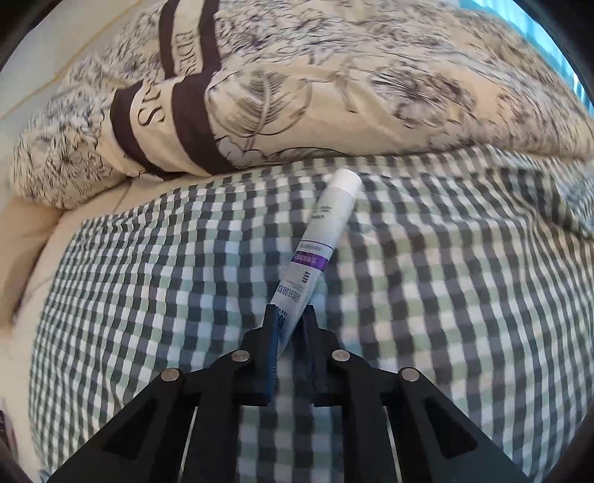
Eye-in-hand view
Estimate the real-world distance between pixel (417, 132) and pixel (346, 250). I need it in centimetres.
=> 12.8
At which pixel can you see the checked bedsheet, and how far away, in centimetres? Not visible? Then just say "missing".
=> (445, 297), 10.5 cm
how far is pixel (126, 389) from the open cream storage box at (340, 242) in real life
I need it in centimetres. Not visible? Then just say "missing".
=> missing
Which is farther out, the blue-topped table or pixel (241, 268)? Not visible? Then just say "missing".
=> missing
Locate a white cream tube and estimate the distance from the camera (centimetres). Not visible? Then just say "missing".
=> (320, 239), 12.2 cm
